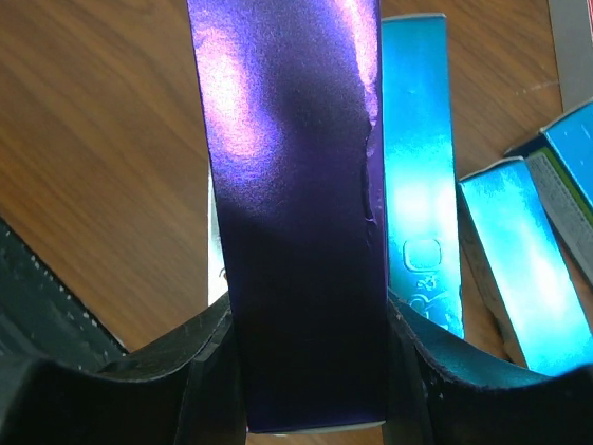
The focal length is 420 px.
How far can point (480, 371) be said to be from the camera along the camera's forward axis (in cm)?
6.4

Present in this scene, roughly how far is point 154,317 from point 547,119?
302 millimetres

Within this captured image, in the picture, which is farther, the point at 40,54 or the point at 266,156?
the point at 40,54

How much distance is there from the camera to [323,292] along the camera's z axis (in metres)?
0.105

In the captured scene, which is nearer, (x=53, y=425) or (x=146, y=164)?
(x=53, y=425)

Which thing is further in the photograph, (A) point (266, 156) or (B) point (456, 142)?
(B) point (456, 142)

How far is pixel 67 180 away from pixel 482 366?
31.2 centimetres

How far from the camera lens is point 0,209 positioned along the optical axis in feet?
1.015

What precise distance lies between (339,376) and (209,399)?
1.52 inches

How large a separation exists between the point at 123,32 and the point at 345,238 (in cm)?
28.2

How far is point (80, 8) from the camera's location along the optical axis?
311 millimetres

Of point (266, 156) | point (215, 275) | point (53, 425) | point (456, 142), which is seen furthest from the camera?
point (456, 142)

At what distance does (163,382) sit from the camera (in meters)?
0.062

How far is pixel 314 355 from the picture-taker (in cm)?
10.8

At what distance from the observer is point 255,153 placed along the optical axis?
10.0 centimetres

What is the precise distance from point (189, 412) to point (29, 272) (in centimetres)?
28.8

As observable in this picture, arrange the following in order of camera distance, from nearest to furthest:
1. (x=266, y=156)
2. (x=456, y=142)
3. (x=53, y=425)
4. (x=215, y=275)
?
(x=53, y=425), (x=266, y=156), (x=215, y=275), (x=456, y=142)

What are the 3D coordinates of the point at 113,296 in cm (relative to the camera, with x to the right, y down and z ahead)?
(-12.9, 5.3, 29.8)

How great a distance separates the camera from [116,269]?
0.980 ft

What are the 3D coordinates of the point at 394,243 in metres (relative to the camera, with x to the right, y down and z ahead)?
(0.055, 0.012, 0.231)

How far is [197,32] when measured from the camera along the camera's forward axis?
95 millimetres

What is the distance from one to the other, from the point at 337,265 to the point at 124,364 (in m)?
0.053

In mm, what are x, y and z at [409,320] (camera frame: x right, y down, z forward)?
(27, 24, 98)
